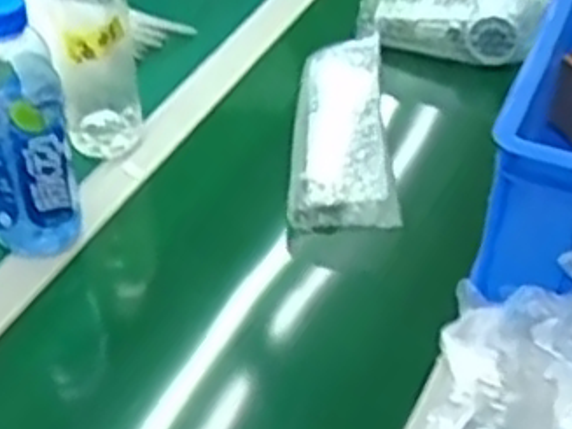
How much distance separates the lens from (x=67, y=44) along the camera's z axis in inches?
33.42

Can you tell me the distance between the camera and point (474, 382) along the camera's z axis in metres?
0.703

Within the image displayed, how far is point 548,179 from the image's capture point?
2.261ft

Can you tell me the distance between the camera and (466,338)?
75.0 centimetres

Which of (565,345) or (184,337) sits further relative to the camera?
(184,337)

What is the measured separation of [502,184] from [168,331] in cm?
49.0

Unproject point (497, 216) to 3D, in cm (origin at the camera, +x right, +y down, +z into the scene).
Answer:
(15.5, 0.1, 73.5)

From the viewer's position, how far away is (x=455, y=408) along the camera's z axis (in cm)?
67.8

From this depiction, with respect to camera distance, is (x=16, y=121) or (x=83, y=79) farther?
(x=83, y=79)

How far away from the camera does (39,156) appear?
2.504 feet

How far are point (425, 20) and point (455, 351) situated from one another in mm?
428

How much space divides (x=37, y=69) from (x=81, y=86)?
132mm

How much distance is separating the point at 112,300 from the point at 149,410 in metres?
0.158

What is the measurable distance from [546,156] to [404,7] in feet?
1.366

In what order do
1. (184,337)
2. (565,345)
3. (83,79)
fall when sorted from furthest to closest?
(184,337) → (83,79) → (565,345)

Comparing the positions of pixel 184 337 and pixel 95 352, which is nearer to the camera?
pixel 95 352

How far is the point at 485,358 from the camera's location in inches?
28.50

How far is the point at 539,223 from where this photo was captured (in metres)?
0.721

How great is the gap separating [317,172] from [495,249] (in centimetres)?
18.0

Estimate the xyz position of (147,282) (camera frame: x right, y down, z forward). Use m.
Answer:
(-0.143, 0.071, 1.050)

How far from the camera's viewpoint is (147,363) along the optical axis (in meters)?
1.094

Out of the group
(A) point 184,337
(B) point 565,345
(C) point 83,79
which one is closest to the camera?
(B) point 565,345

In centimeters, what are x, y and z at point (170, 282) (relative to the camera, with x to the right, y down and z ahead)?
(-12.0, 7.2, 106.0)
